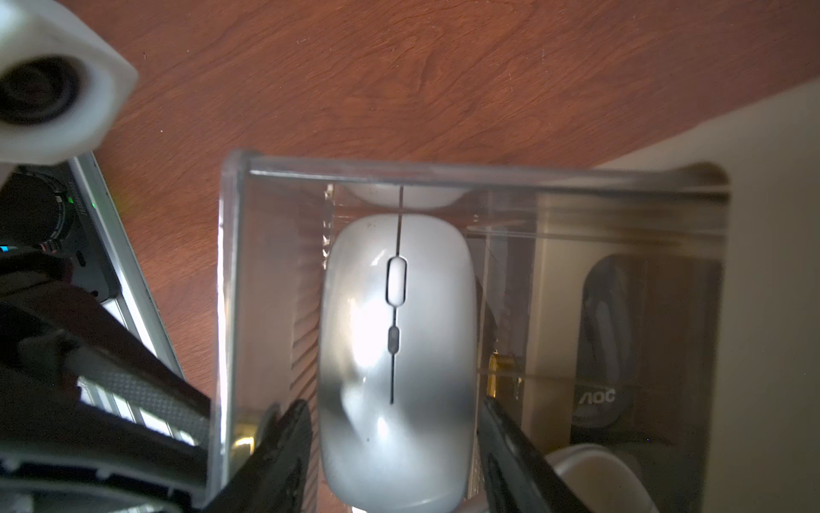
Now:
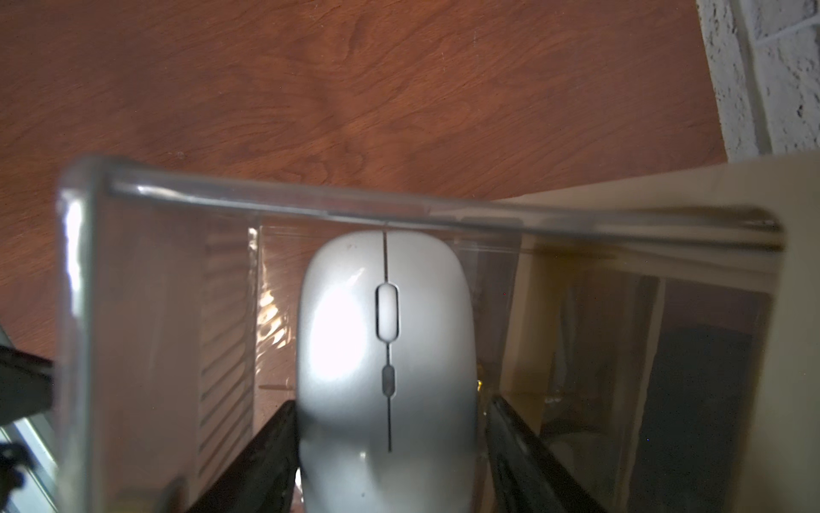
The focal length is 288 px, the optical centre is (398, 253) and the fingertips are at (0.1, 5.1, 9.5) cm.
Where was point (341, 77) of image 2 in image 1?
[414, 107]
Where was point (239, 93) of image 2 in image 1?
[330, 130]
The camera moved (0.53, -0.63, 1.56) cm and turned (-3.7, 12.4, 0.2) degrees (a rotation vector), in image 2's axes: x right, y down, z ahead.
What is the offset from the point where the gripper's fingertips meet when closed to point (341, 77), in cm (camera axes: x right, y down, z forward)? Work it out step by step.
Same point in image 1: (414, 107)
Lens distortion: small
With the camera's turn undone = (414, 107) rotated by (3.7, -12.4, -0.2) degrees = (350, 81)
Disparity in x = 350 - 341 = 9 px, too small to triangulate
Estimated depth ~ 24.1 cm
Right of the camera ~ -4.8 cm
Down from the camera ~ -13.7 cm
Offset = (right, down, depth) - fingertips = (-4.8, -13.7, 24.1) - (0.1, 5.1, 9.5) = (-4.9, -18.8, 14.6) cm
Would the fingertips close on that exact spot? no
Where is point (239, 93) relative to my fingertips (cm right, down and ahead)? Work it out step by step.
Same point in image 1: (330, 130)
Lens distortion: small
With the camera's turn undone = (330, 130) rotated by (3.7, -12.4, -0.2) degrees = (255, 96)
Disparity in x = 255 - 239 = 16 px
Pixels from centre = 255 - 398 = -143 px
Depth = (focal length * move right - pixels from centre * move ahead) / disparity = (288 * 0.53 - (-143) * 1.56) / 16 = (152.64 - (-223.08)) / 16 = 375.72 / 16 = 23.5 cm
Right of the camera ~ -13.0 cm
Down from the camera ~ -12.1 cm
Offset = (right, down, depth) - fingertips = (-13.0, -12.1, 23.5) - (0.1, 5.1, 9.5) = (-13.1, -17.2, 14.0) cm
Would the fingertips close on that exact spot? no
